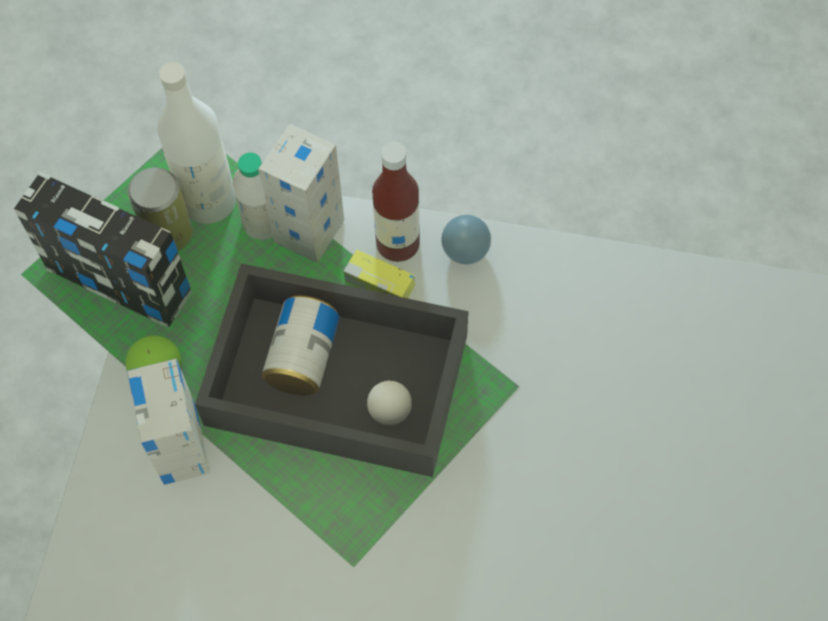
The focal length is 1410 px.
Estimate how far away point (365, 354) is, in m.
1.833
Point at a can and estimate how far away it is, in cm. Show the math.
Pixel: (161, 203)
Edges: (139, 217), (184, 202)
Apparent size = √((184 - 139)² + (217 - 202)²) = 47 px
Real size ≈ 6.0 cm
Distance = focal length · real size / apparent size = 1410 · 6.0 / 47 = 180.0 cm
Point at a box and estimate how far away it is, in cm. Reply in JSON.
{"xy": [168, 422], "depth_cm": 163.4}
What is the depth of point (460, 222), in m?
1.847
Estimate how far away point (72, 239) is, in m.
1.734
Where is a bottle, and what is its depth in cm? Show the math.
Pixel: (396, 206)
Edges: (373, 202), (418, 201)
Apparent size = √((418 - 373)² + (202 - 201)²) = 45 px
Real size ≈ 5.8 cm
Distance = focal length · real size / apparent size = 1410 · 5.8 / 45 = 181.7 cm
